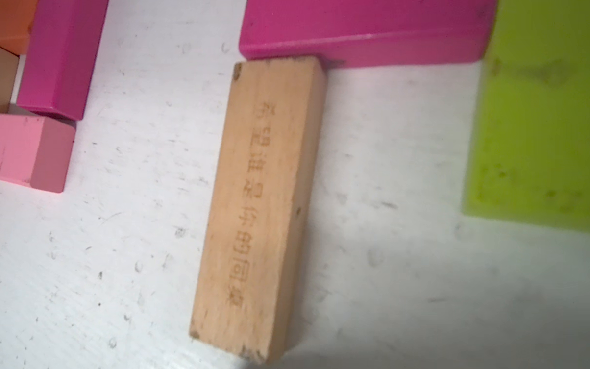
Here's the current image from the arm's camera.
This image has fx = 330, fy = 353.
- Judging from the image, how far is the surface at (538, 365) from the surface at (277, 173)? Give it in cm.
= 6.8
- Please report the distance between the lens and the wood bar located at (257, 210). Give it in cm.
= 8.8
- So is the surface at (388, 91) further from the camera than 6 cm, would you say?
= yes
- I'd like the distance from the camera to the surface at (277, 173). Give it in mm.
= 88
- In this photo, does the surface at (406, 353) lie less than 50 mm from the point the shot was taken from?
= no
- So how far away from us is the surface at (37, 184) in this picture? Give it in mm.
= 119
